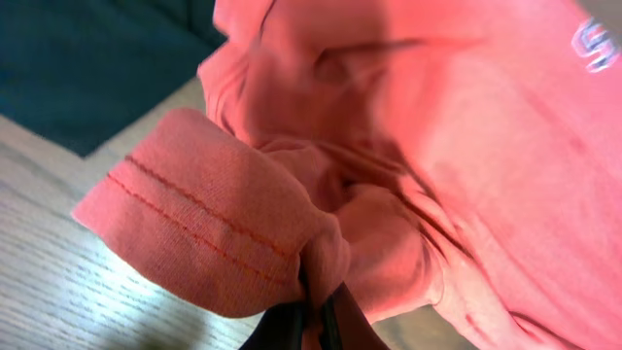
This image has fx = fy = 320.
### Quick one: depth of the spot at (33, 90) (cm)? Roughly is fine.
19 centimetres.

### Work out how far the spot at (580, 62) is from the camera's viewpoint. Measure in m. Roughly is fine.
0.25 metres.

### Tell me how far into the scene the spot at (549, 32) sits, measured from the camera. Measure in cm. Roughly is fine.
25 centimetres.

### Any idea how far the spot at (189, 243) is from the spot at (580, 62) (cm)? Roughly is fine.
32 centimetres.

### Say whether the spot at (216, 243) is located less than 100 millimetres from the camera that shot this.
Yes.

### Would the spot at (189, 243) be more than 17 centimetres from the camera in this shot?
No.

